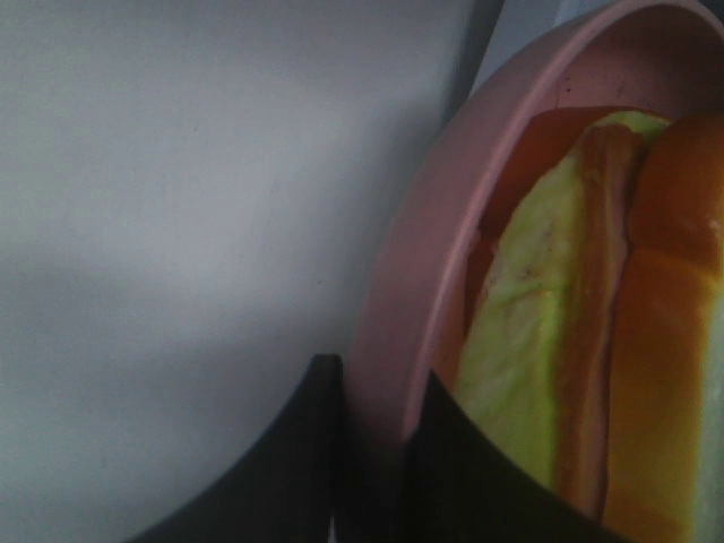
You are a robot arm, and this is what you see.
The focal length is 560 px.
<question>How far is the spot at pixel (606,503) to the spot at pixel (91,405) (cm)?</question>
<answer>Straight line: 14.0cm.</answer>
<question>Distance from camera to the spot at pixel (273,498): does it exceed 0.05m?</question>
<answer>Yes</answer>
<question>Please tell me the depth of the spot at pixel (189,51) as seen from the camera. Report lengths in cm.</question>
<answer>Maybe 16.5cm.</answer>
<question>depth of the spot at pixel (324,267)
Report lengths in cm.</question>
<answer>Somewhere near 20.2cm.</answer>
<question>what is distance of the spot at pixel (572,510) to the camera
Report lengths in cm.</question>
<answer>Estimated at 6.6cm.</answer>
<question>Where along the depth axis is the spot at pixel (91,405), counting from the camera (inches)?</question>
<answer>I'd say 6.6in.</answer>
